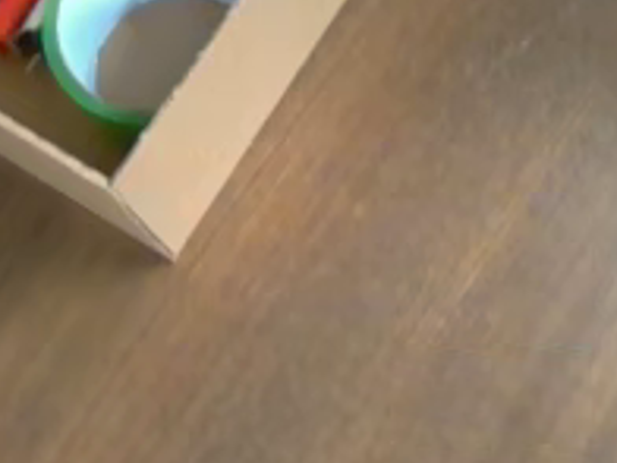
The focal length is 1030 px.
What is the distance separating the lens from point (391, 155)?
45.3cm

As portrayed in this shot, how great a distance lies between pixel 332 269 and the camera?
17.41 inches

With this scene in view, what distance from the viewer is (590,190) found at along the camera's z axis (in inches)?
17.32

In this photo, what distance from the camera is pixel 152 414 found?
43.4cm

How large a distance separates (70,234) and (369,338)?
0.455ft

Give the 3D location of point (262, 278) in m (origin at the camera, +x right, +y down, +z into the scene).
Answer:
(-0.019, 0.021, 0.444)

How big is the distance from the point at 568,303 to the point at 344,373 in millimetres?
100

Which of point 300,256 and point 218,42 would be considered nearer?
point 218,42

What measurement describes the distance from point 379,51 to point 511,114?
0.216 feet

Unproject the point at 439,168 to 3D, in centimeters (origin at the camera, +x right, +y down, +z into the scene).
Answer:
(5.8, -2.7, 44.9)

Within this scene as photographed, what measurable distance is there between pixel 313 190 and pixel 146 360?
0.336ft

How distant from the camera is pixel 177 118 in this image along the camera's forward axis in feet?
1.205

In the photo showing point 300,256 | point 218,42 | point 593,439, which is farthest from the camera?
point 300,256

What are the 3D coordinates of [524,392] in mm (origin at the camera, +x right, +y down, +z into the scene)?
(91, 67, 421)

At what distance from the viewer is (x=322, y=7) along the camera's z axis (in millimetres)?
448

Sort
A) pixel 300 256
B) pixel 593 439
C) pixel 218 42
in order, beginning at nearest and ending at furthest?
pixel 218 42 → pixel 593 439 → pixel 300 256

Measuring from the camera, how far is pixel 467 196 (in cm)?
44.5

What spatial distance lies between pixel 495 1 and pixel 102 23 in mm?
174

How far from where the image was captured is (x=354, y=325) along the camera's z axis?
1.427ft

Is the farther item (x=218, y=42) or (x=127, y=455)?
(x=127, y=455)

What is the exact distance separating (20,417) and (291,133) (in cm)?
16.8

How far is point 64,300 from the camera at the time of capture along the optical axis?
0.450 metres
